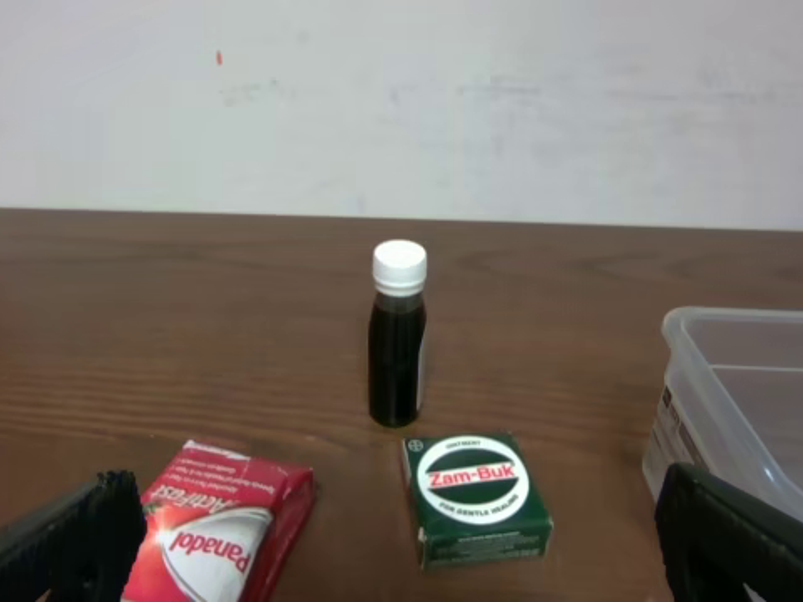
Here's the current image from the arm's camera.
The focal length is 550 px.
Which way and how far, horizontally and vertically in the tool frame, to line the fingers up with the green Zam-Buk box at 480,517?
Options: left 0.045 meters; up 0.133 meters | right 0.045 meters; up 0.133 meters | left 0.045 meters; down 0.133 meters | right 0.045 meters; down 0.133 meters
right 0.045 meters; down 0.133 meters
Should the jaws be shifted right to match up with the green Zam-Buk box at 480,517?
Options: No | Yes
Yes
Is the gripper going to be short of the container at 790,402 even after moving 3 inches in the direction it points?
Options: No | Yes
Yes
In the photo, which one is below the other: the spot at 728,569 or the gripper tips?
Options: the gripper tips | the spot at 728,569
the spot at 728,569
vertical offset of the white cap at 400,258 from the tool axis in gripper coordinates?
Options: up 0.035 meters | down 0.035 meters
down 0.035 meters
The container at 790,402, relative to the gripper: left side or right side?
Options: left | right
right
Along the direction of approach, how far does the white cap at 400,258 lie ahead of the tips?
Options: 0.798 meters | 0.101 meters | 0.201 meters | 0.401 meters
0.201 meters
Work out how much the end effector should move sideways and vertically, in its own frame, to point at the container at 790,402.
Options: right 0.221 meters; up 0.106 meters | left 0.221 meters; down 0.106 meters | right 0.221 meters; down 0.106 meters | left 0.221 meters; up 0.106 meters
right 0.221 meters; down 0.106 meters
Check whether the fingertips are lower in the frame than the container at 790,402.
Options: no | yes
yes
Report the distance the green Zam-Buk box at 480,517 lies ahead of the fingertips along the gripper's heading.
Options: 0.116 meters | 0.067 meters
0.116 meters
